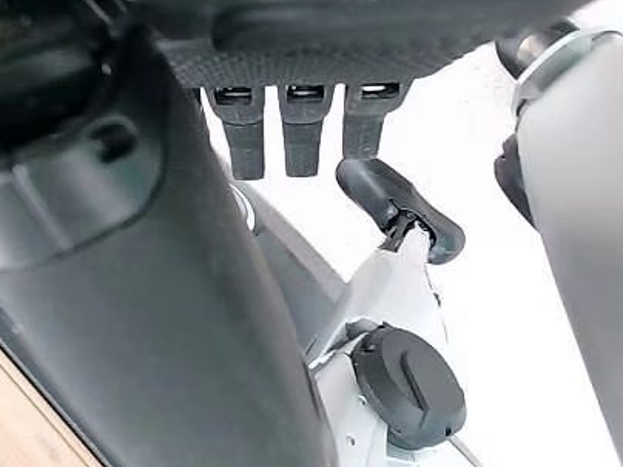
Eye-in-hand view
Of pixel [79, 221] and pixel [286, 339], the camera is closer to pixel [79, 221].
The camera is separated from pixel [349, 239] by twenty-eight inches.
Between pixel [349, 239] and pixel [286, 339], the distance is twenty-five inches.
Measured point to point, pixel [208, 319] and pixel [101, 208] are one inch apart.
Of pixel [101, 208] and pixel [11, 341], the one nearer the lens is pixel [101, 208].
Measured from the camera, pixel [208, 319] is three inches away.
